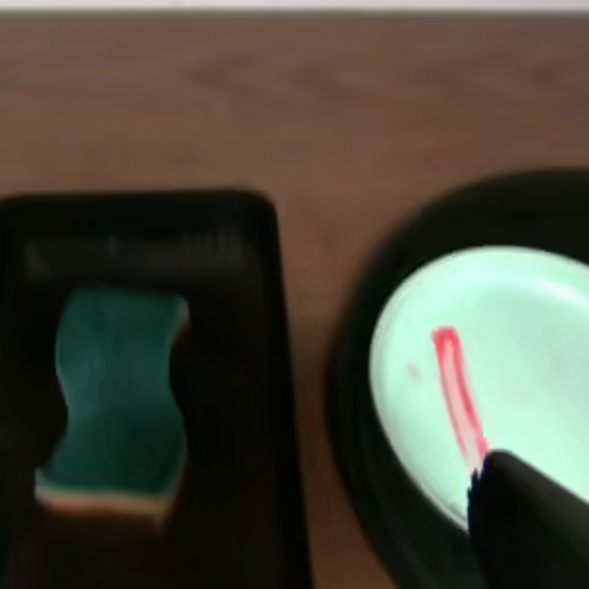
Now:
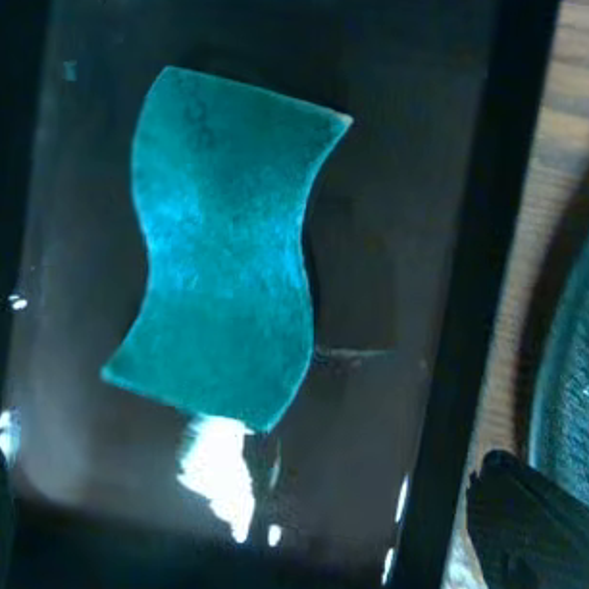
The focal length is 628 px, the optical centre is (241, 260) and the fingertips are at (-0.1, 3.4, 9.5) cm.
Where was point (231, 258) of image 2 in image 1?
[123, 390]
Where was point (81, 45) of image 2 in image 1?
[20, 306]
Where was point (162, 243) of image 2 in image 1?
[77, 390]
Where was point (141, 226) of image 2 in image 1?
[62, 390]
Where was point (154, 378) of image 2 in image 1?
[76, 474]
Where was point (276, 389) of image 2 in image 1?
[166, 465]
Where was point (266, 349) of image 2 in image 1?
[154, 440]
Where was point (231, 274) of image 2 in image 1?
[125, 398]
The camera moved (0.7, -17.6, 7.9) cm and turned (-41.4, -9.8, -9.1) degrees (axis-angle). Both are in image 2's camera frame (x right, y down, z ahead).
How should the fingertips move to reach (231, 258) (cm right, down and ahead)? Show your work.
In image 1: (123, 390)
Lens distortion: small
Without the rotation = (123, 390) rotated by (41.4, 9.8, 9.1) degrees = (247, -110)
Parallax in y = -110 - 258 = -368 px
Pixels from centre = -110 - 260 = -370 px
Depth = (focal length × move down - pixels from centre × move ahead) / parallax = (628 × (-17.6) - (-370) × 7.9) / (-368) = (-11052.8 - (-2923)) / (-368) = -8129.8 / (-368) = 22.1 cm
Right of the camera = (x - centre x) × depth / focal length = (231 - 241) × 22.1 / 628 = -0.4 cm
Down from the camera = (y - centre y) × depth / focal length = (258 - 260) × 22.1 / 628 = -0.1 cm
Offset = (right, down, depth) - fingertips = (-0.4, -0.1, 22.1) - (-0.1, 3.4, 9.5) = (-0.3, -3.5, 12.6) cm
Between the fingers? no
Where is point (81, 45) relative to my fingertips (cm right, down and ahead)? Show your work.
In image 1: (20, 306)
Lens distortion: small
Without the rotation = (20, 306) rotated by (41.4, 9.8, 9.1) degrees = (135, -244)
Parallax in y = -244 - 45 = -289 px
Pixels from centre = -244 - 260 = -504 px
Depth = (focal length × move down - pixels from centre × move ahead) / parallax = (628 × (-17.6) - (-504) × 7.9) / (-289) = (-11052.8 - (-3981.6)) / (-289) = -7071.2 / (-289) = 24.5 cm
Right of the camera = (x - centre x) × depth / focal length = (81 - 241) × 24.5 / 628 = -6.2 cm
Down from the camera = (y - centre y) × depth / focal length = (45 - 260) × 24.5 / 628 = -8.4 cm
Offset = (right, down, depth) - fingertips = (-6.2, -8.4, 24.5) - (-0.1, 3.4, 9.5) = (-6.1, -11.8, 15.0) cm
Between the fingers? no
